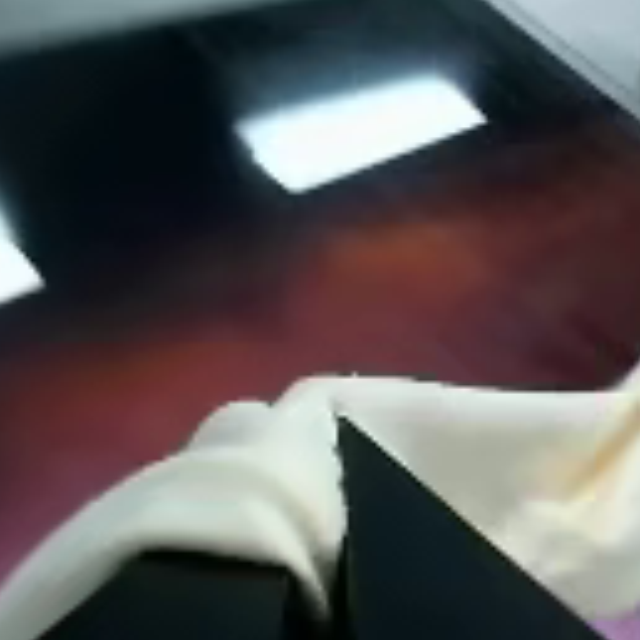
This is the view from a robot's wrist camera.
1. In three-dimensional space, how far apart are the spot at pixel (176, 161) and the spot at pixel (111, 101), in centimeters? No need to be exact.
10
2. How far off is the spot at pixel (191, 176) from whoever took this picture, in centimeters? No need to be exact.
106
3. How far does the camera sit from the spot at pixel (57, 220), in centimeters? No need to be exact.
98
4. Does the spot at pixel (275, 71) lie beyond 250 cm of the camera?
no
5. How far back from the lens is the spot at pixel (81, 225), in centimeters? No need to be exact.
98
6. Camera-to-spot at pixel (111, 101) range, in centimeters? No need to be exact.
112
